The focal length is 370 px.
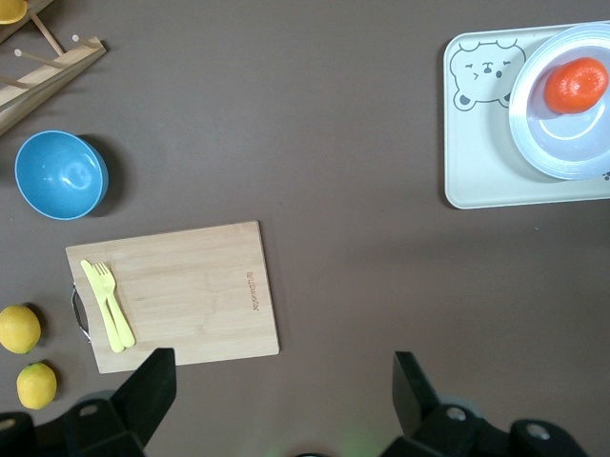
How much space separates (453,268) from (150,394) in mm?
587

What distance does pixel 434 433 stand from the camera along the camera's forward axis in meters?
0.10

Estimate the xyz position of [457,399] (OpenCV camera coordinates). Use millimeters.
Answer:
(275, 308, 676)

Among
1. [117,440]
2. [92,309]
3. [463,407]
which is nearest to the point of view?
[117,440]

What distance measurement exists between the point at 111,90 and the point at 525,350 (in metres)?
0.83

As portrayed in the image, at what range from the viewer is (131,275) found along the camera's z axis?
2.047 ft

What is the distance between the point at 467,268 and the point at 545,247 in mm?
135

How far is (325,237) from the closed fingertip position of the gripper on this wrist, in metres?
0.46

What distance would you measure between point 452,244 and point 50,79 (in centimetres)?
68.0

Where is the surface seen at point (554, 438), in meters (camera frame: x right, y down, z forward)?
(0.063, 0.052, 0.093)

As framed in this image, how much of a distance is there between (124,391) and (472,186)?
597 mm

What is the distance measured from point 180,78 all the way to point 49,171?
25.8 centimetres

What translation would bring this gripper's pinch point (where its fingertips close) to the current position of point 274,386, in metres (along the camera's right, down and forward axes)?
(-0.052, 0.219, 0.511)

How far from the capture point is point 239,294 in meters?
0.63

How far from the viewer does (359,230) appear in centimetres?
61.9

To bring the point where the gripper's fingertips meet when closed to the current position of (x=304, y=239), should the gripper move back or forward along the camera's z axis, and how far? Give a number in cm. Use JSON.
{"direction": "forward", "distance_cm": 45.8}

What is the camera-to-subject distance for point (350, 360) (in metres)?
0.66

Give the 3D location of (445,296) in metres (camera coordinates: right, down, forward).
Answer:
(0.238, 0.111, 0.638)

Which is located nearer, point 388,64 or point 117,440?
point 117,440

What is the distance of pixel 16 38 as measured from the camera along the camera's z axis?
1.866ft

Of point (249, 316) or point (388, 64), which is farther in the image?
point (249, 316)

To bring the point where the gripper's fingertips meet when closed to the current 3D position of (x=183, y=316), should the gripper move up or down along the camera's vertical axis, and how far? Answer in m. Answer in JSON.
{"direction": "down", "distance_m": 0.083}

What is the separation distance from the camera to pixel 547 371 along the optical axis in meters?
0.66

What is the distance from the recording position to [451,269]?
629 mm

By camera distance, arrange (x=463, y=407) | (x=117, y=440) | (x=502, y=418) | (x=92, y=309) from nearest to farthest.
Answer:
(x=117, y=440)
(x=463, y=407)
(x=92, y=309)
(x=502, y=418)

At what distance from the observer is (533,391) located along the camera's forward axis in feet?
2.20

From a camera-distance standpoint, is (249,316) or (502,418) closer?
(249,316)
